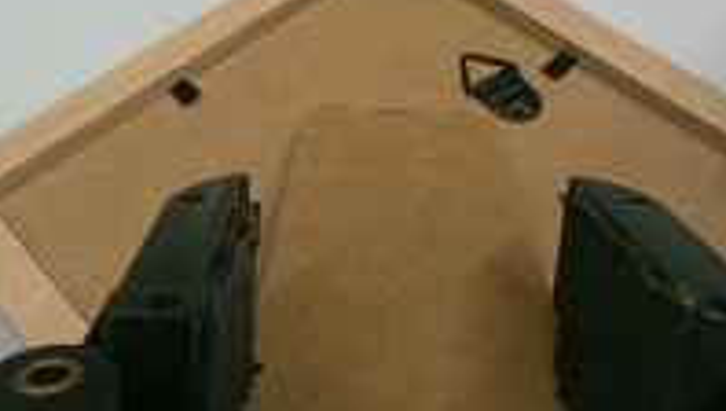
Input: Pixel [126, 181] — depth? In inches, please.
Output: Approx. 5.7 inches
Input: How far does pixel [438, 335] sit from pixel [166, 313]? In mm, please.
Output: Approx. 40 millimeters
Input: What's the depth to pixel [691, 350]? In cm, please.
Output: Approx. 6.8 centimeters
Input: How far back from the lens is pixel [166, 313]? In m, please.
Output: Approx. 0.069 meters
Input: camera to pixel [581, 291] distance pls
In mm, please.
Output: Approx. 89 millimeters
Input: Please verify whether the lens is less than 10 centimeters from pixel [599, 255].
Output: Yep
